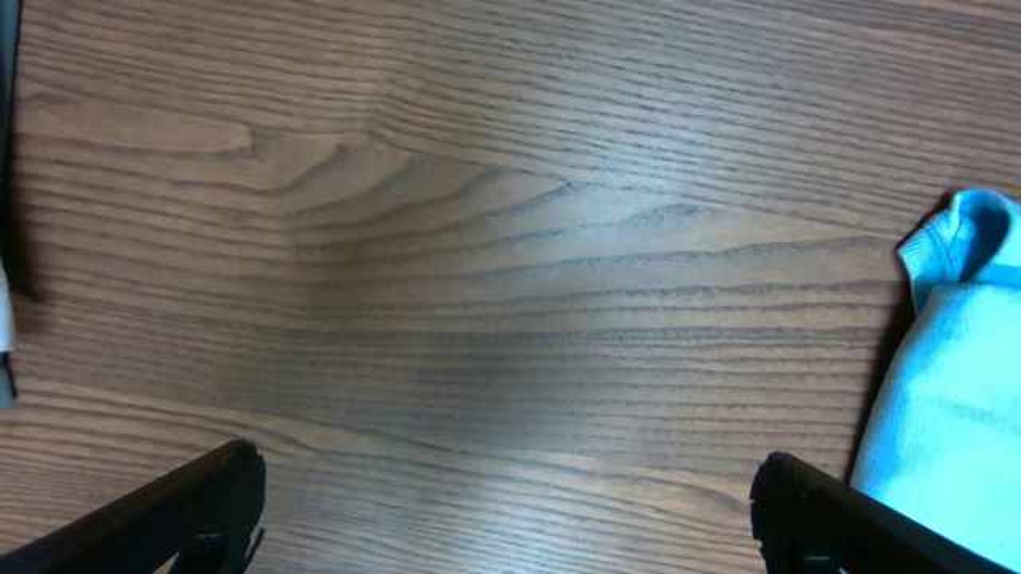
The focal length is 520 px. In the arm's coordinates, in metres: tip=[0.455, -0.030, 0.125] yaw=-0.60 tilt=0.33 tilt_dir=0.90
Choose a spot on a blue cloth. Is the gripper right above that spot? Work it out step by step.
Blue cloth: at (937, 467)
Spot straight below the gripper: (502, 327)
Offset right in the picture ≈ 0.182 m
Offset up in the picture ≈ -0.054 m
Picture right, in the arm's axes = (cos(yaw), sin(yaw)) = (cos(-0.60), sin(-0.60)) = (0.825, -0.565)
Picture up, in the arm's axes = (-sin(yaw), cos(yaw)) = (0.565, 0.825)
Move = offset right · picture right + offset up · picture up = 0.182 · (0.825, -0.565) + (-0.054) · (0.565, 0.825) = (0.120, -0.147) m
Goal = tip + move = (0.455, -0.030) + (0.120, -0.147) = (0.575, -0.177) m
Distance to move = √(0.120² + (-0.147)²) = 0.190 m
Lined up (within 0.02 m)? 0.190 ≥ 0.02, so no
